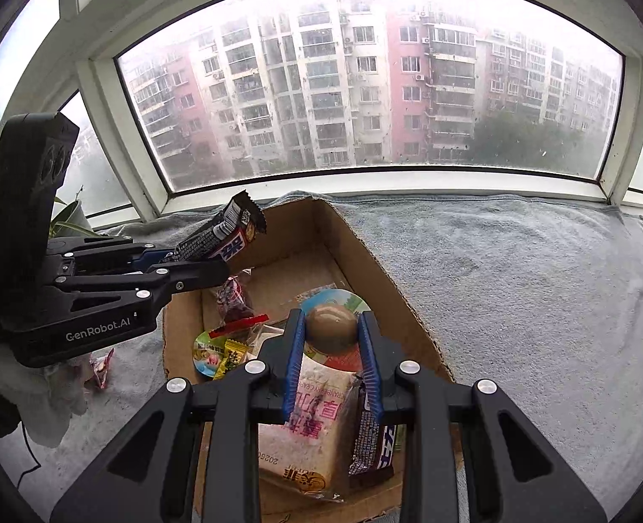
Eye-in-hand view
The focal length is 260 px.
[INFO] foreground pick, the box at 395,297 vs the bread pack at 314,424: the bread pack
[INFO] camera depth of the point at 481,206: 297mm
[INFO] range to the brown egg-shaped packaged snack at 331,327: 114mm
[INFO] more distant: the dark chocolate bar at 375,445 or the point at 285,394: the dark chocolate bar at 375,445
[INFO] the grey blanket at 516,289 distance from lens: 210mm
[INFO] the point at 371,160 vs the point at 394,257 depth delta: 74mm
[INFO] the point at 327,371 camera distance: 161mm
